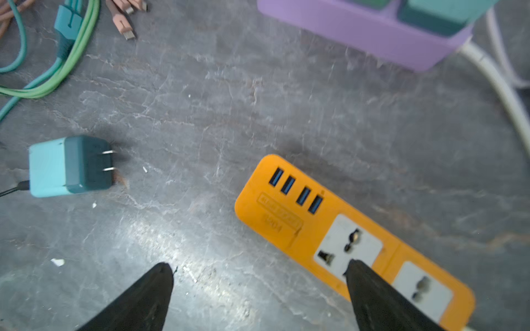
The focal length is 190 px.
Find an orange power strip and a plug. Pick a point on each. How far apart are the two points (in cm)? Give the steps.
Orange power strip: pixel (289, 206), depth ~ 12.4 cm
Plug: pixel (70, 166), depth ~ 13.7 cm
Difference in the image plane ~ 16.2 cm
Depth difference = 13.7 - 12.4 = 1.3 cm
Distance = sqrt(difference in the image plane**2 + depth difference**2) = sqrt(16.2**2 + 1.3**2) = 16.3 cm
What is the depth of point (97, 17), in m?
0.17
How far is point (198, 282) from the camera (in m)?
0.15
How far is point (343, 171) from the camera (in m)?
0.15
